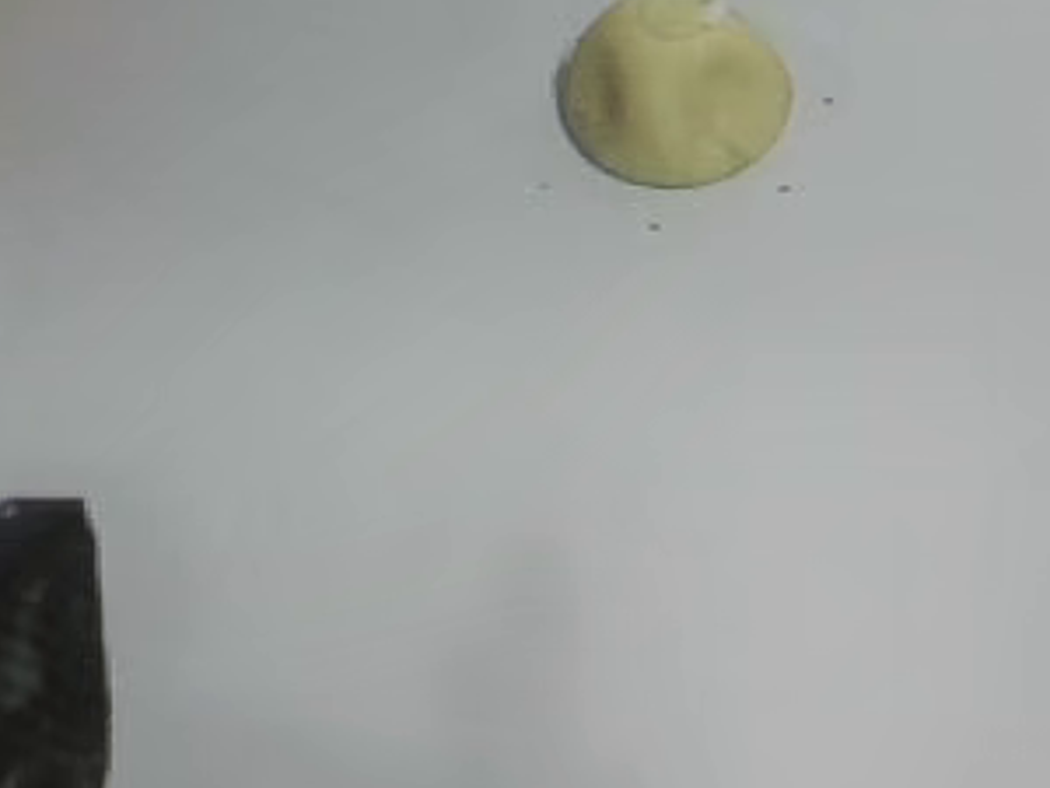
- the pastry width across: 0.056 m
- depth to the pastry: 0.461 m
